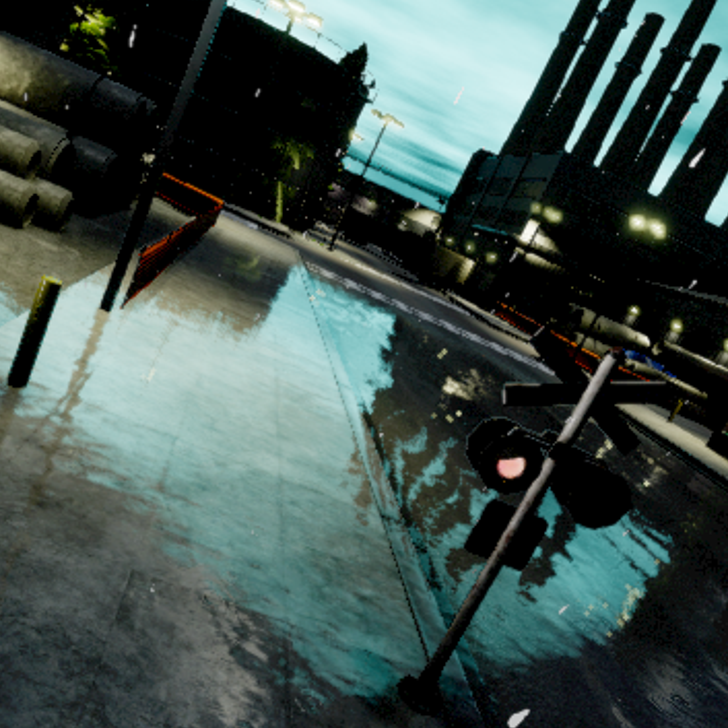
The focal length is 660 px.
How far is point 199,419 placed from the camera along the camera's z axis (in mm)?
7884

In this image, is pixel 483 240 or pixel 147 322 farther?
pixel 483 240

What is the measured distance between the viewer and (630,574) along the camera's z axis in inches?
426

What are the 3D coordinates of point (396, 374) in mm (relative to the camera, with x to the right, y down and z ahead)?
(768, 267, 17324)

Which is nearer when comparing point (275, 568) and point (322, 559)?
point (275, 568)

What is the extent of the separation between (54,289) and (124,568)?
9.94 ft

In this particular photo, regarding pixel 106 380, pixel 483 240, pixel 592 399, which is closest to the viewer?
pixel 592 399

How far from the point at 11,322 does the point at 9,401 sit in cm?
227

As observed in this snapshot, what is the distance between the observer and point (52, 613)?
397 cm

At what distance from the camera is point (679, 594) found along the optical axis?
36.1 feet

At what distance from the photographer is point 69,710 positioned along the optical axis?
342cm

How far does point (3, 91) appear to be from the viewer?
1745cm

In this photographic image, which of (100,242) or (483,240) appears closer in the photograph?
(100,242)

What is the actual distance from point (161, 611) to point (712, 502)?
19.7 meters

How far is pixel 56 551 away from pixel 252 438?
373 centimetres

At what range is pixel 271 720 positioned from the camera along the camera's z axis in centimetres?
407

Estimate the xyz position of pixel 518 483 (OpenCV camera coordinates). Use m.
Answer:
(0.98, 0.78, 4.45)

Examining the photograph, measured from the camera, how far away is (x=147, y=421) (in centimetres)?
716

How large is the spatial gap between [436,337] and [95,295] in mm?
19208

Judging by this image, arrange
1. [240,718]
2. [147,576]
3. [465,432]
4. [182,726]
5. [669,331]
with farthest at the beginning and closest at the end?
[669,331]
[465,432]
[147,576]
[240,718]
[182,726]

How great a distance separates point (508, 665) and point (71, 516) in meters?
4.34

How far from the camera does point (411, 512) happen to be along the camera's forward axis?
902cm

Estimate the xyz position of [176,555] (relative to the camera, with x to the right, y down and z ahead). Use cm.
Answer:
(-152, 153, 515)
